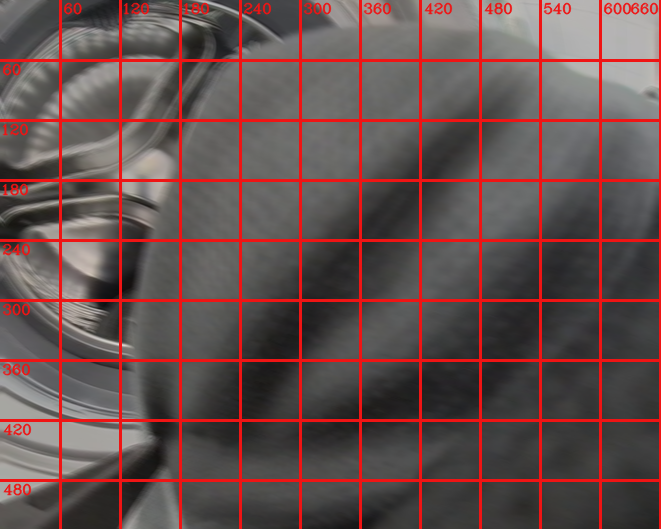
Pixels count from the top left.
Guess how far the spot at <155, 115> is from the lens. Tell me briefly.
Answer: The depth of the spot at <155, 115> is 31.0 cm.
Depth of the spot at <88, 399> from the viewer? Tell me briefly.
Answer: The spot at <88, 399> is at a depth of 11.2 cm.
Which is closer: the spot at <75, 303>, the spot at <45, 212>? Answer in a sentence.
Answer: Of the spot at <75, 303> and the spot at <45, 212>, the camera is closer to the spot at <45, 212>.
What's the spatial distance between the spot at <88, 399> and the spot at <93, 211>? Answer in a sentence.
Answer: The estimated distance from the spot at <93, 211> to the spot at <88, 399> is 30.2 cm.
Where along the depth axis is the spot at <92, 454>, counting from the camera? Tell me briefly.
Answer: The depth of the spot at <92, 454> is 11.8 cm.
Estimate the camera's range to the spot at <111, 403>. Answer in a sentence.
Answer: Relative to the camera, the spot at <111, 403> sits at a depth of 12.3 cm.
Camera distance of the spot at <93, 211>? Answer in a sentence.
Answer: Along the camera's viewing axis, the spot at <93, 211> is 28.9 cm out.
